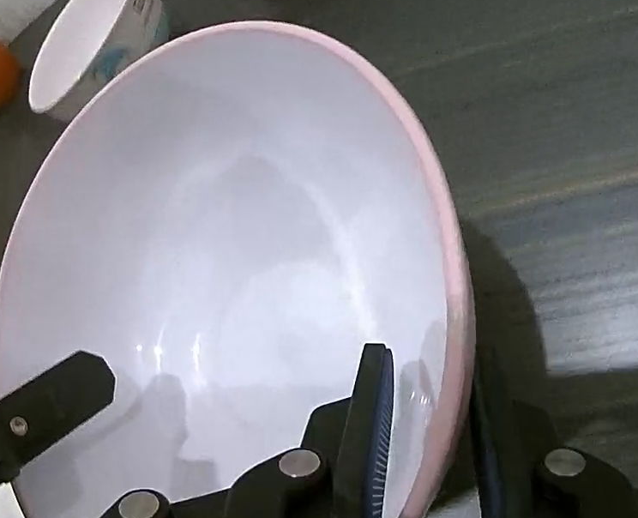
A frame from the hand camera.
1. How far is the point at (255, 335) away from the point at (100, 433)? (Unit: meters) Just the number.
0.07
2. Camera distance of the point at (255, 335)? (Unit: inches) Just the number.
7
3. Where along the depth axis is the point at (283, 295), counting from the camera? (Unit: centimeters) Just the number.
18
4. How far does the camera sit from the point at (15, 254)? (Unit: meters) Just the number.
0.17
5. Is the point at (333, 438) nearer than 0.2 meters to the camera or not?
yes
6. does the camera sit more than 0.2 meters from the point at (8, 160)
yes
